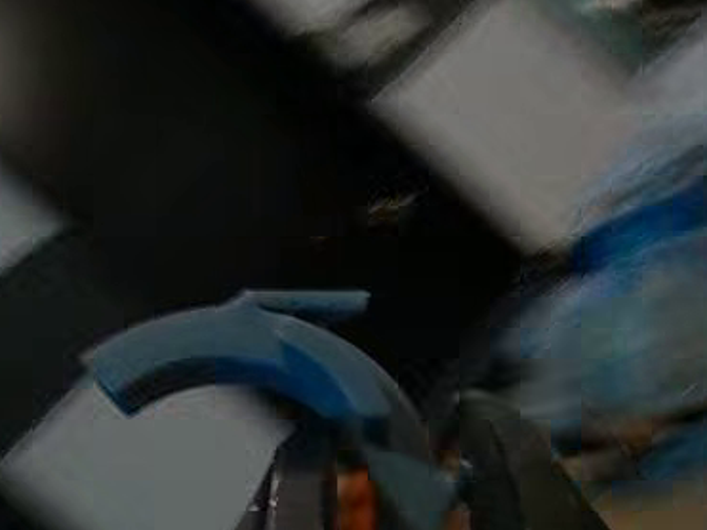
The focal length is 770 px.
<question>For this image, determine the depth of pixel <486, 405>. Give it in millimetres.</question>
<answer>100</answer>
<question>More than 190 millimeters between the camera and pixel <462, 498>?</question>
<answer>No</answer>
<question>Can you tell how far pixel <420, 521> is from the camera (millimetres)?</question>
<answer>93</answer>
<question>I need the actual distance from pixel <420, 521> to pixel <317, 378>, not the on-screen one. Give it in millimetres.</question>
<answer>23</answer>
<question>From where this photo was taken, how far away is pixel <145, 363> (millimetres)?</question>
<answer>100</answer>
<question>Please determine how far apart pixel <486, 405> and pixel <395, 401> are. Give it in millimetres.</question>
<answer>12</answer>
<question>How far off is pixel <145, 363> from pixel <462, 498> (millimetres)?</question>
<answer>45</answer>
